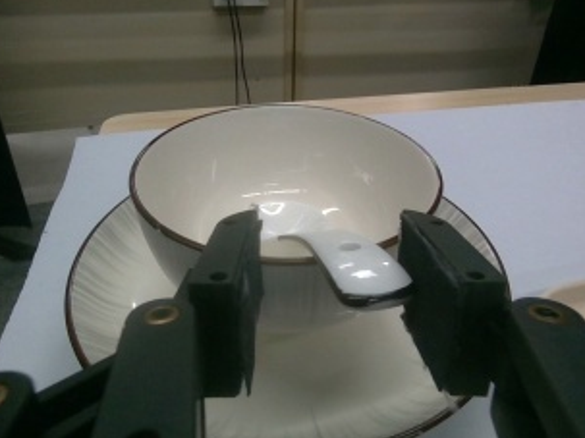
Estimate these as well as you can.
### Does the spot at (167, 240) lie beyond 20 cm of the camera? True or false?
False

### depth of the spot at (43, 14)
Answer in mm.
1102 mm

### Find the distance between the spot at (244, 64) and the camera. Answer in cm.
133 cm

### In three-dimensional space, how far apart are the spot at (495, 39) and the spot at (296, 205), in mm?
1685 mm

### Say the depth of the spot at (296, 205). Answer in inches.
8 in

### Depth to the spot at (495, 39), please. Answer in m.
1.56 m

